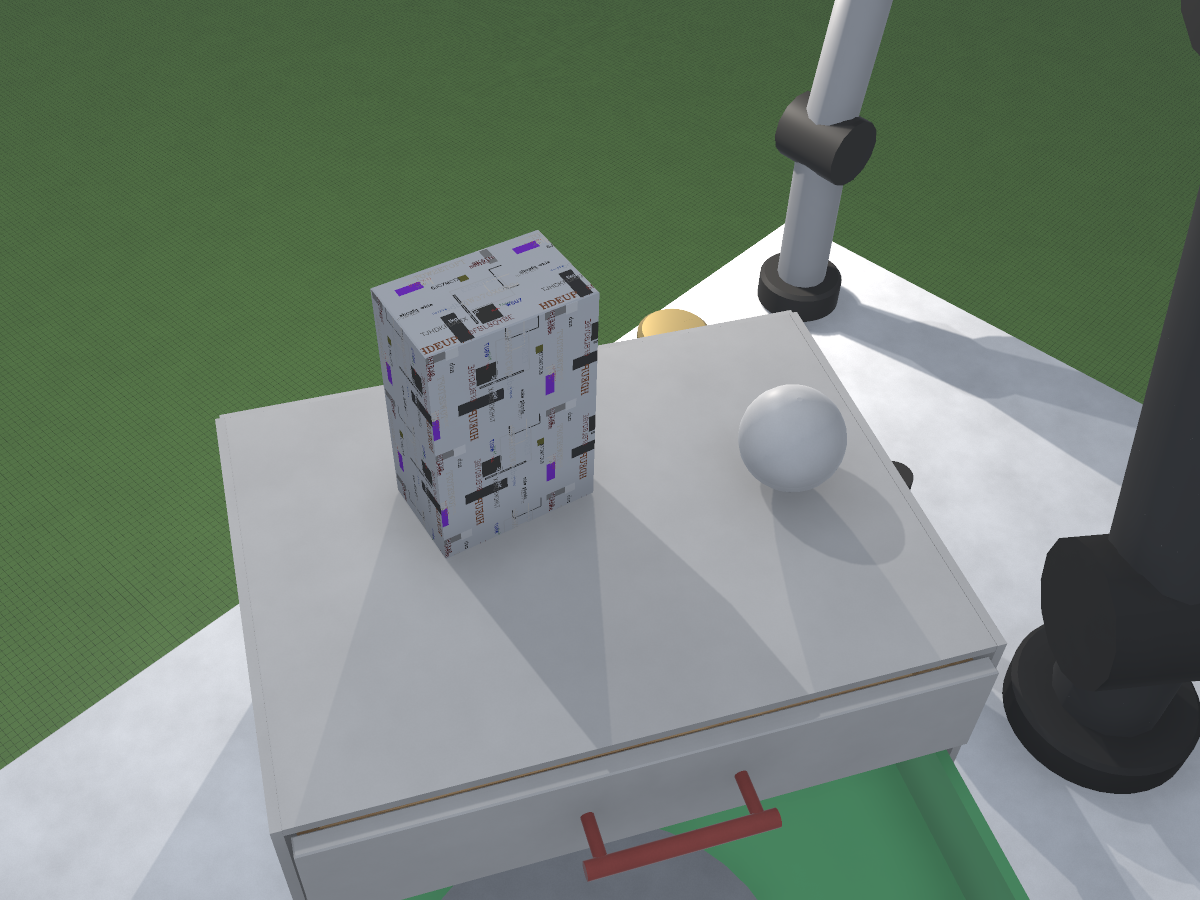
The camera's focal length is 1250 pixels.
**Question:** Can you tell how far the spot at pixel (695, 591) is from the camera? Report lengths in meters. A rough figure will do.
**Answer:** 0.73

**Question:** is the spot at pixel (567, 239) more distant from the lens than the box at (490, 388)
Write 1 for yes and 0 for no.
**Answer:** 1

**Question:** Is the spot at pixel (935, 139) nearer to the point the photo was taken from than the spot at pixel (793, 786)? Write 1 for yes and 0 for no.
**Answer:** 0

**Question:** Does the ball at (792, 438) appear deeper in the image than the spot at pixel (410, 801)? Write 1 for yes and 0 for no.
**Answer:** 1

